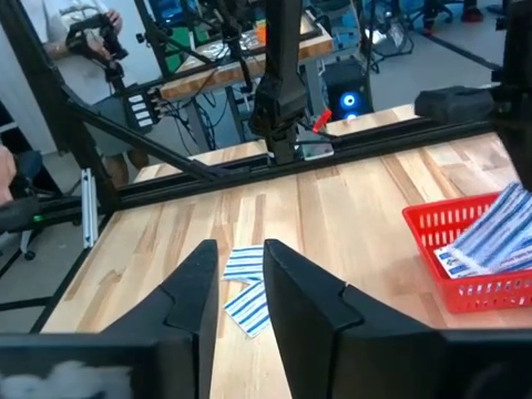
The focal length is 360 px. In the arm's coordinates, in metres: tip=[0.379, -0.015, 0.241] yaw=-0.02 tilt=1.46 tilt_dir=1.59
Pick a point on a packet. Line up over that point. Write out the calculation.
Packet: at (511, 226)
Going straight down, the gripper lands: below the image
Error right in the image ≈ 0.225 m
Error up in the image ≈ 0.210 m
Image right, in the arm's axes = (cos(yaw), sin(yaw)) = (cos(-0.02), sin(-0.02)) = (1.000, -0.020)
Image up, in the arm's axes = (-sin(yaw), cos(yaw)) = (0.020, 1.000)
Move = error right * image right + error up * image up = 0.225 * (1.000, -0.020) + 0.210 * (0.020, 1.000) = (0.229, 0.205) m
New position = tip + move = (0.379, -0.015) + (0.229, 0.205) = (0.608, 0.190) m
Length of the move = sqrt(0.229^2 + 0.205^2) = 0.307 m
Lined up before moving (within 0.02 m)? 0.307 >= 0.02, so no
